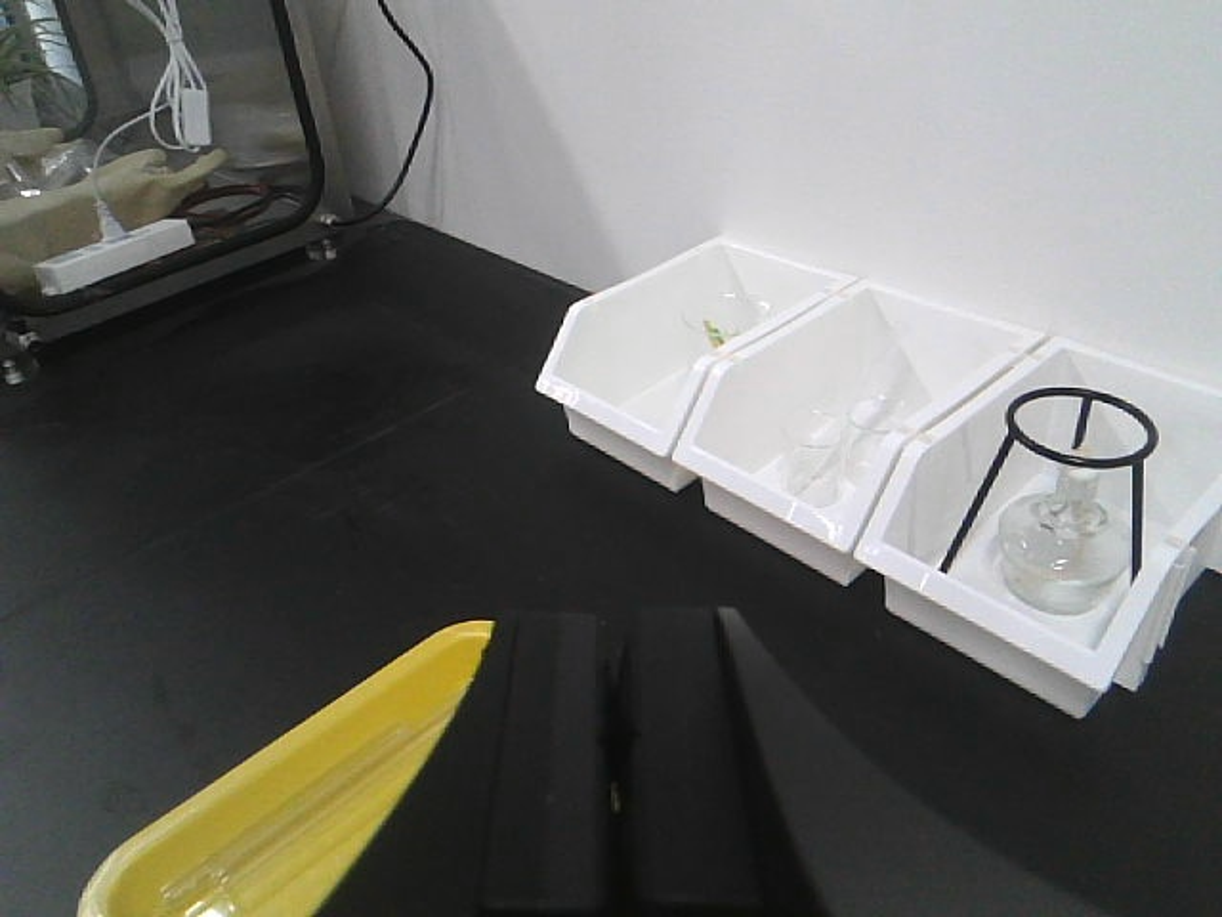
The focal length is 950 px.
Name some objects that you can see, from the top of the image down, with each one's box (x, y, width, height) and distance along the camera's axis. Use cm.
white power adapter: [179, 88, 33, 59], 103.9 cm
white power strip: [34, 220, 161, 76], 103.8 cm
white plastic bin: [537, 239, 315, 252], 84.0 cm
white plastic bin: [676, 283, 367, 302], 79.4 cm
white plastic bin: [857, 338, 365, 378], 51.2 cm
clear glass flask: [999, 466, 131, 149], 60.2 cm
yellow tray: [78, 621, 415, 296], 52.5 cm

